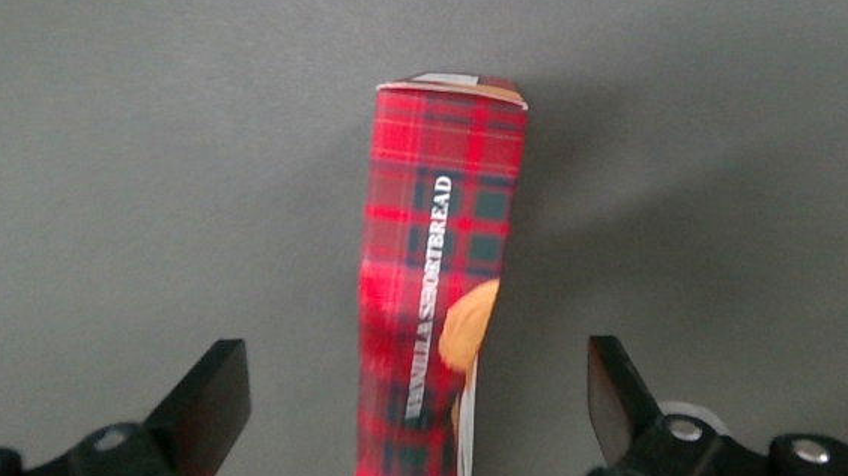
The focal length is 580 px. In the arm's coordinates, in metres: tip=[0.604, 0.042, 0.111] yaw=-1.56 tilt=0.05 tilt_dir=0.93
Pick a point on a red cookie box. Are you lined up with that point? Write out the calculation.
Red cookie box: at (439, 305)
Where the gripper would land: (413, 341)
Error right in the picture ~ 0.008 m
Error up in the picture ~ 0.013 m
Picture right, in the arm's axes = (cos(yaw), sin(yaw)) = (cos(-1.56), sin(-1.56)) = (0.011, -1.000)
Picture up, in the arm's axes = (-sin(yaw), cos(yaw)) = (1.000, 0.011)
Move = error right * picture right + error up * picture up = 0.008 * (0.011, -1.000) + 0.013 * (1.000, 0.011) = (0.013, -0.008) m
Goal = tip + move = (0.604, 0.042) + (0.013, -0.008) = (0.617, 0.034) m
Distance to move = sqrt(0.013**2 + (-0.008)**2) = 0.015 m
Lined up (within 0.02 m)? 0.015 < 0.02, so yes
